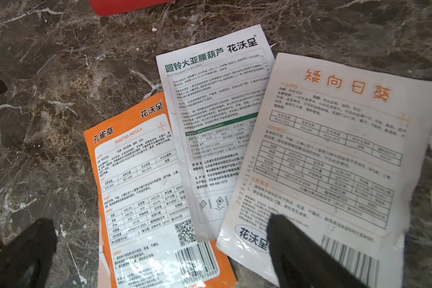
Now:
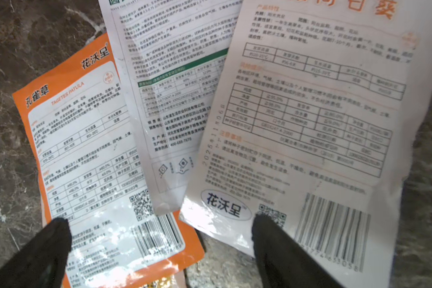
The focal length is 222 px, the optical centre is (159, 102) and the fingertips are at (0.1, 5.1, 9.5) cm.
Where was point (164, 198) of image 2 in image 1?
[204, 228]
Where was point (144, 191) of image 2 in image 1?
[187, 221]
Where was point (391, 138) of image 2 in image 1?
[393, 196]
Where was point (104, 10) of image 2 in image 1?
[162, 76]
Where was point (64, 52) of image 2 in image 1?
[125, 103]
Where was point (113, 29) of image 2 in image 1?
[168, 90]
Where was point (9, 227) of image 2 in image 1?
[68, 242]
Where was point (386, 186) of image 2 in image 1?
[391, 237]
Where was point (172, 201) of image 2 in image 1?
[209, 232]
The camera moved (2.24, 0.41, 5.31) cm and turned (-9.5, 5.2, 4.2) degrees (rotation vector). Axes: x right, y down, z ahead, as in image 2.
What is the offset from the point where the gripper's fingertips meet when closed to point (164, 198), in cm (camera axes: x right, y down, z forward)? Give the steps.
In image 1: (204, 228)
Lens distortion: small
Without the rotation = (204, 228) rotated by (9.5, -5.2, -4.2) degrees = (188, 179)
Disparity in x = 188 − 164 = 24 px
Pixels from centre = 188 − 159 = 29 px
Depth = (focal length × move right − pixels from centre × move ahead) / disparity = (222 × 2.24 − 29 × 5.31) / 24 = (497.28 − 153.99) / 24 = 343.29 / 24 = 14.3 cm
Right of the camera ≈ 0.3 cm
Down from the camera ≈ 5.8 cm
From the fingertips = (right, down, depth) − fingertips = (0.3, 5.8, 14.3) − (0.1, 5.1, 9.5) = (0.2, 0.7, 4.8) cm
Is that point where the fingertips would close? no
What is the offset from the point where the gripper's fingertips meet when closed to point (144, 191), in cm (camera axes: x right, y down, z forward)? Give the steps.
In image 1: (187, 221)
Lens distortion: small
Without the rotation = (187, 221) rotated by (9.5, -5.2, -4.2) degrees = (172, 175)
Disparity in x = 172 − 144 = 28 px
Pixels from centre = 172 − 159 = 13 px
Depth = (focal length × move right − pixels from centre × move ahead) / disparity = (222 × 2.24 − 13 × 5.31) / 28 = (497.28 − 69.03) / 28 = 428.25 / 28 = 15.3 cm
Right of the camera ≈ -1.1 cm
Down from the camera ≈ 5.8 cm
From the fingertips = (right, down, depth) − fingertips = (-1.1, 5.8, 15.3) − (0.1, 5.1, 9.5) = (-1.2, 0.7, 5.8) cm
Is that point where the fingertips would close? no
